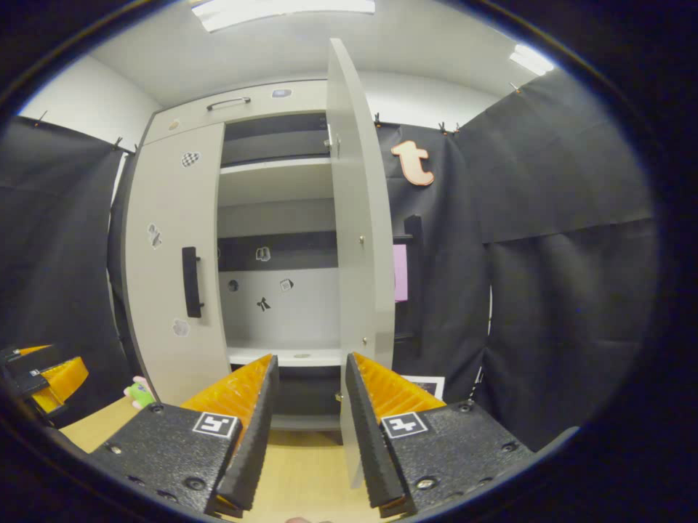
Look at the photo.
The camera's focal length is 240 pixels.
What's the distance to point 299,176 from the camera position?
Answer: Somewhere near 45.6 centimeters.
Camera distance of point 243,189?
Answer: About 48.6 centimeters from the camera.
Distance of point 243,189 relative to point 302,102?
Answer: ~27.9 centimeters
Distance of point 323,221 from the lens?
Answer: The camera is 62.9 centimeters from point 323,221.
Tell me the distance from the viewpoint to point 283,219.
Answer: It's roughly 61.5 centimeters from the lens.
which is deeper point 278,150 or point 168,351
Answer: It's point 278,150.
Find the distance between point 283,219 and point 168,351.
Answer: I get 49.0 centimeters.
